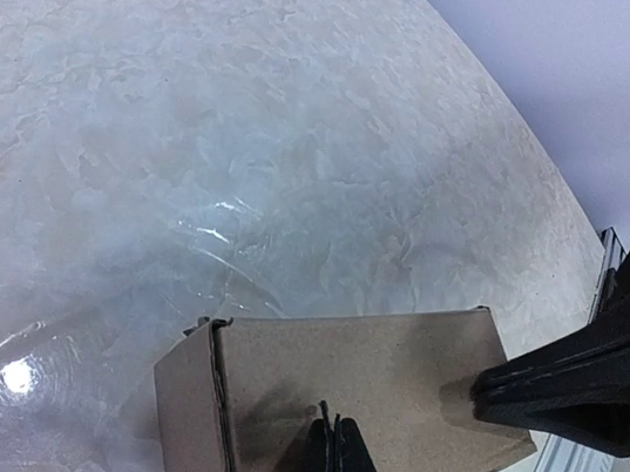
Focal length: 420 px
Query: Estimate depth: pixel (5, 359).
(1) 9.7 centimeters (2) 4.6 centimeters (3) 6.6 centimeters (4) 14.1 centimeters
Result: (4)
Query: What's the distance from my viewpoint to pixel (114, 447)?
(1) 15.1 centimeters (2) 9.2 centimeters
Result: (1)
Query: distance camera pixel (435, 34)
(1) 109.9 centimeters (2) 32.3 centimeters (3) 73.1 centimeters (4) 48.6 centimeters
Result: (4)
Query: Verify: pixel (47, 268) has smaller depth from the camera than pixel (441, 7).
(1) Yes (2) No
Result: (1)
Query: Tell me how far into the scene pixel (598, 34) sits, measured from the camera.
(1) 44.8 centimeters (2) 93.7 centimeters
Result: (1)
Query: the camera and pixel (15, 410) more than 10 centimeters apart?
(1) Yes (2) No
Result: (1)
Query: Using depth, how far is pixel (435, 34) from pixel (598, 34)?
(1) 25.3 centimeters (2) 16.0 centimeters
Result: (1)
